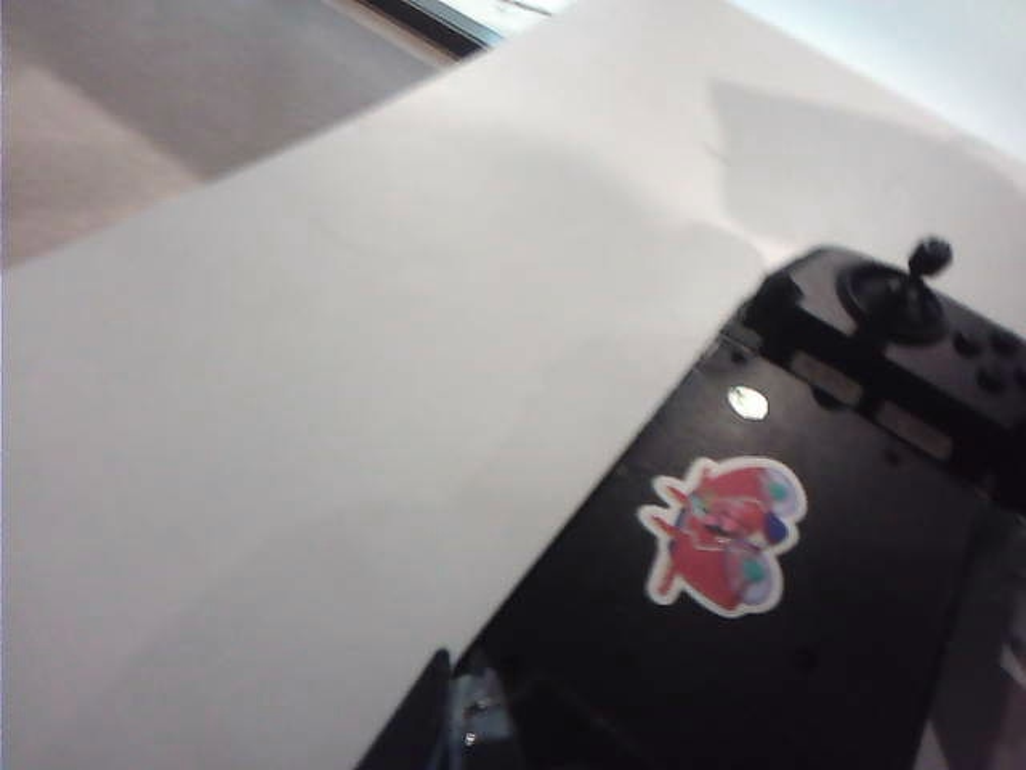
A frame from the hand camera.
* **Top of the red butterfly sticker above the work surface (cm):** 2.9
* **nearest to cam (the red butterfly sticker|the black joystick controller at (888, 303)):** red butterfly sticker
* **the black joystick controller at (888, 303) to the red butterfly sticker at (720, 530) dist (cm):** 9.1
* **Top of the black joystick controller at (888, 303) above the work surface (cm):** 6.0
